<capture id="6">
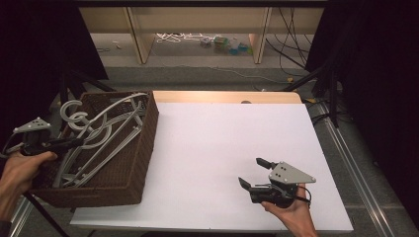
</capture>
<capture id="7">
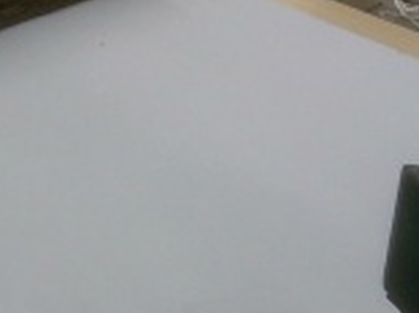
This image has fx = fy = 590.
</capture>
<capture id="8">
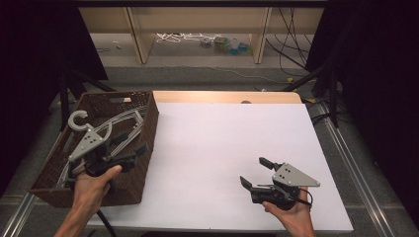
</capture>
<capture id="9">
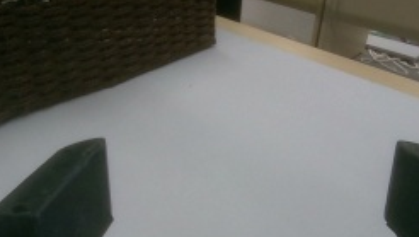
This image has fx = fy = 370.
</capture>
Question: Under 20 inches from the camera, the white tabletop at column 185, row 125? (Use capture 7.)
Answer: Yes.

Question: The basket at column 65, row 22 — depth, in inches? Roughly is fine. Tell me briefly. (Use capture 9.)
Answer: Roughly 15 inches.

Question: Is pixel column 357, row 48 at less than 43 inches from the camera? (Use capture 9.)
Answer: No.

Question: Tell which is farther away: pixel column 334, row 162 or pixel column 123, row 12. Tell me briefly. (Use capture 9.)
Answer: Pixel column 123, row 12 lies farther out.

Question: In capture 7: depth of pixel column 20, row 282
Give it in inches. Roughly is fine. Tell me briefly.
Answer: Around 10 inches.

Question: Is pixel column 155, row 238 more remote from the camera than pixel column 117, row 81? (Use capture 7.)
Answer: No.

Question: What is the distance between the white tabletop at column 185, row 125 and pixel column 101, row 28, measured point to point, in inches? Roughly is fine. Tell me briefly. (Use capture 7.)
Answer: About 5 inches apart.

